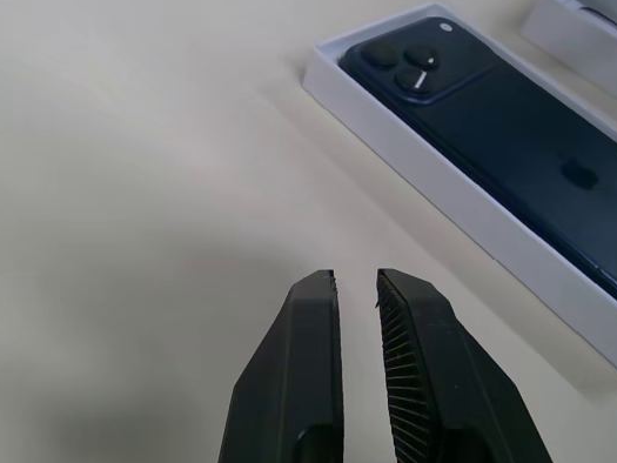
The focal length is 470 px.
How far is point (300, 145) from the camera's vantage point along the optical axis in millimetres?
175

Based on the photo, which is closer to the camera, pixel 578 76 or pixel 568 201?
pixel 568 201

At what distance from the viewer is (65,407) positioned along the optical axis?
0.363ft

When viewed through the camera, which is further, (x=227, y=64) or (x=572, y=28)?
(x=572, y=28)

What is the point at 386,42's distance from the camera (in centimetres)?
19.2

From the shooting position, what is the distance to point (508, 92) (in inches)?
7.61

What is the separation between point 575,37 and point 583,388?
0.649ft

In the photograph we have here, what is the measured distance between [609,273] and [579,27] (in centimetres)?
16.8

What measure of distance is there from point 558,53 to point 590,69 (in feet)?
0.063

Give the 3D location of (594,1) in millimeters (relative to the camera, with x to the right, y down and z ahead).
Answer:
(181, -146, 291)

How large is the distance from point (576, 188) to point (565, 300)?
0.043 m

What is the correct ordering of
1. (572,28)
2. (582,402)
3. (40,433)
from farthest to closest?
(572,28) > (582,402) > (40,433)

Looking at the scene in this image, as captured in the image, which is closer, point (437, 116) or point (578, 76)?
point (437, 116)

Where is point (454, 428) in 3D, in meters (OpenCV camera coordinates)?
(0.018, 0.025, 0.057)

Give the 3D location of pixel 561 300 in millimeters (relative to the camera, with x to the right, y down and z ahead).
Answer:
(85, 23, 153)

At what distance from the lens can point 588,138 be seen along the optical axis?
0.188 m

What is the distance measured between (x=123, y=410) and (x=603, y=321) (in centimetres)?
14.5

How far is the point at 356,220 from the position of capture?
16.2 centimetres

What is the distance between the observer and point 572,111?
197 mm

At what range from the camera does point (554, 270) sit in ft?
0.492

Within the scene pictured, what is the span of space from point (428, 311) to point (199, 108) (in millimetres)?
130

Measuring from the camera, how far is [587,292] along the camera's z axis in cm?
14.5

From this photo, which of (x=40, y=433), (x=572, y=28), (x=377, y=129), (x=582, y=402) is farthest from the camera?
(x=572, y=28)
